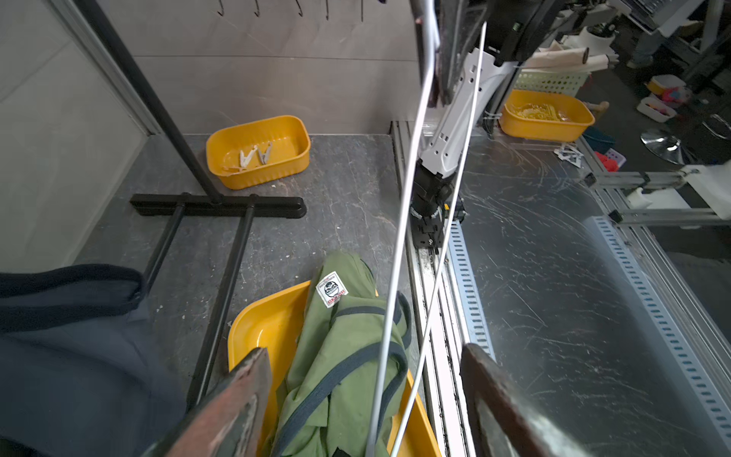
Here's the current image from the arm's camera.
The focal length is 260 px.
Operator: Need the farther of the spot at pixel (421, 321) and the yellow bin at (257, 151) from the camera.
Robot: The more distant is the yellow bin at (257, 151).
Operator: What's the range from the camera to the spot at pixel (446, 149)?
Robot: 45.2 cm or so.
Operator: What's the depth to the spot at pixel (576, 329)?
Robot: The spot at pixel (576, 329) sits about 49.3 cm away.
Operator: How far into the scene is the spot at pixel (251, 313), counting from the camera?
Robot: It's about 43.2 cm away.
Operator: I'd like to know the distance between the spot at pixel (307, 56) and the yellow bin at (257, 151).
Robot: 26.7 cm or so.
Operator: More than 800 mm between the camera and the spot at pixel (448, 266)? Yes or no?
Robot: No
